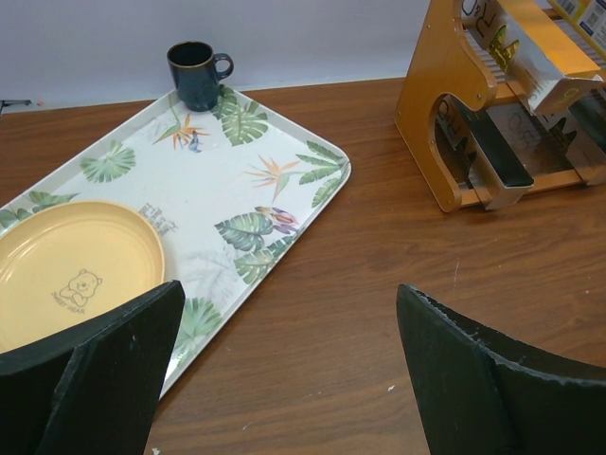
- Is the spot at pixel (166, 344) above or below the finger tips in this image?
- In the image, the spot at pixel (166, 344) is below the finger tips.
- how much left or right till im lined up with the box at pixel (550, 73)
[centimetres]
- Just about 23.1cm right.
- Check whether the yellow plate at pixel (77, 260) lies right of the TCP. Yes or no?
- No.
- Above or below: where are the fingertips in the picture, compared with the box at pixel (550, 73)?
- The fingertips appear below the box at pixel (550, 73) in the picture.
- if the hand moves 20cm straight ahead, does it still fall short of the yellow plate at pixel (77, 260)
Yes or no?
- No.
